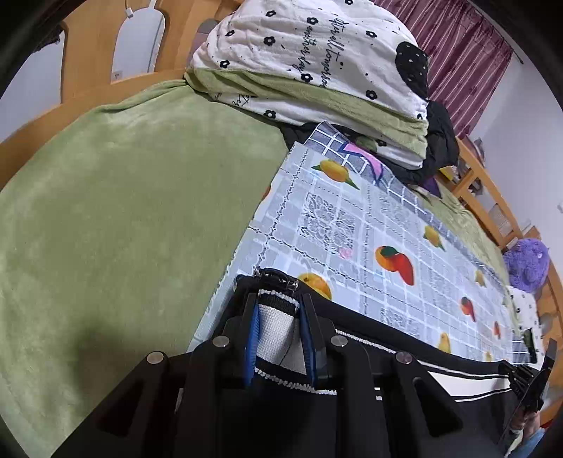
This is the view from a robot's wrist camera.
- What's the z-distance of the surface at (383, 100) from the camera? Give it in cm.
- Roughly 35.3cm.
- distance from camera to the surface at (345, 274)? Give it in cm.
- Roughly 22.4cm.
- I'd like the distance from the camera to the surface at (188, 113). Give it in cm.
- Roughly 32.4cm.
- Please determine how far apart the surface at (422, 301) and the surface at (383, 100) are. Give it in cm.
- Roughly 40.7cm.
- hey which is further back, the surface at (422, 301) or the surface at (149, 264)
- The surface at (422, 301).
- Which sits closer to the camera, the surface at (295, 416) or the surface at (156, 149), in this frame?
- The surface at (295, 416).
